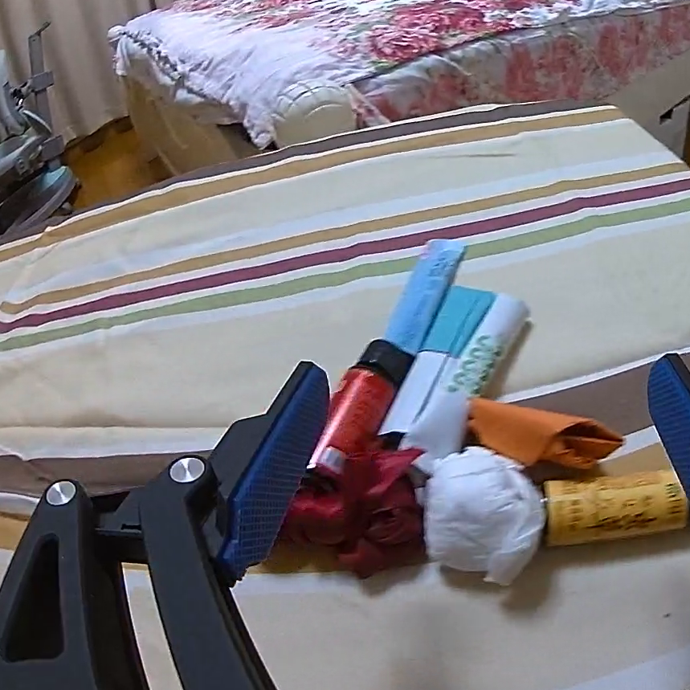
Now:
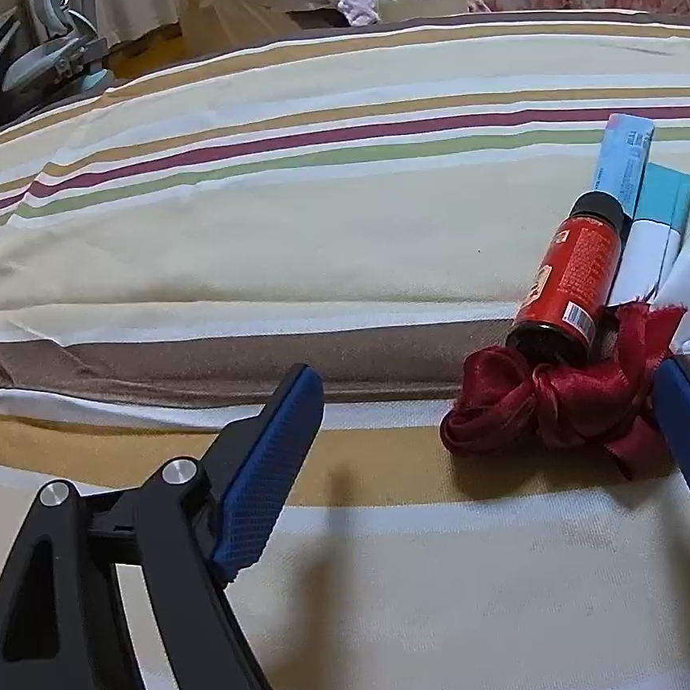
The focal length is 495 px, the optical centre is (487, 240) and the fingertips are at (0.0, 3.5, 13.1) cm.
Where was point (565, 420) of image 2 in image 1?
[305, 534]
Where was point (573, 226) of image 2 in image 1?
[349, 378]
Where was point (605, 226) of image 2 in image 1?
[374, 375]
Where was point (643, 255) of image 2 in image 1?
[415, 388]
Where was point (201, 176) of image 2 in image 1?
[113, 321]
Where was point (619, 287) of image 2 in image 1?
[385, 421]
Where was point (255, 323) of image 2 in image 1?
[150, 444]
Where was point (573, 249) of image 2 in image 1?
[341, 395]
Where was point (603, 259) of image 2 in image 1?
[367, 401]
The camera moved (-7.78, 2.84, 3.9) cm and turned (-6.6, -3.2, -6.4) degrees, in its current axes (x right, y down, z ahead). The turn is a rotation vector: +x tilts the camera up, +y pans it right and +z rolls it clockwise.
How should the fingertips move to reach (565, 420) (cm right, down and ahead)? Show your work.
Match in image 1: (305, 534)
Lens distortion: too large to triangulate
Depth ≈ 11.3 cm
Right of the camera ≈ 1.9 cm
Down from the camera ≈ 4.4 cm
Offset = (right, down, depth) − fingertips = (1.9, 4.4, 11.3) − (0.0, 3.5, 13.1) = (1.9, 0.9, -1.8) cm
Would closing now pinch that exact spot? yes
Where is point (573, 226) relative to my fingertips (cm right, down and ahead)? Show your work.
Match in image 1: (349, 378)
Lens distortion: small
Corrected for the turn = (349, 378) rotated by (6.6, 3.2, 6.4) degrees = (370, 303)
Disparity in x = 370 − 573 = -203 px
Pixels from centre = 370 − 487 = -117 px
Depth = (focal length × move right − pixels from centre × move ahead) ÷ disparity = (495 × (-7.78) − (-117) × 3.9) ÷ (-203) = (-3851.1 − (-456.3)) ÷ (-203) = -3394.8 ÷ (-203) = 16.7 cm
Right of the camera = (x − centre x) × depth ÷ focal length = (573 − 487) × 16.7 ÷ 495 = 2.9 cm
Down from the camera = (y − centre y) × depth ÷ focal length = (226 − 240) × 16.7 ÷ 495 = -0.5 cm
Offset = (right, down, depth) − fingertips = (2.9, -0.5, 16.7) − (0.0, 3.5, 13.1) = (2.9, -4.0, 3.6) cm
Would closing now pinch that exact spot? no
